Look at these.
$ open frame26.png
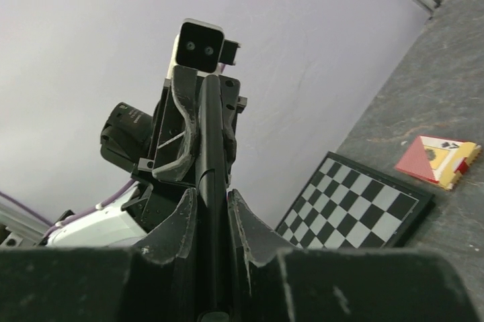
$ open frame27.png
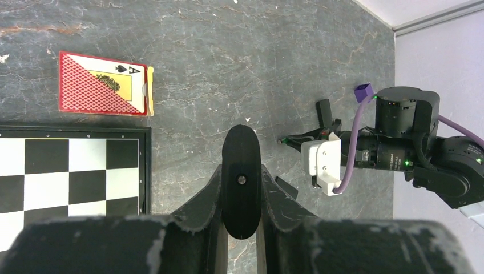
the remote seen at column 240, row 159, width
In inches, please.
about 0.6 inches
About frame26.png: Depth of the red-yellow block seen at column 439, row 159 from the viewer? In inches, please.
about 15.2 inches
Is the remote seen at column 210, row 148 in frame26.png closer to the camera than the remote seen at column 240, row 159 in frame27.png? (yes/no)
no
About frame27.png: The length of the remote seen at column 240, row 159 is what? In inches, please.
about 1.8 inches
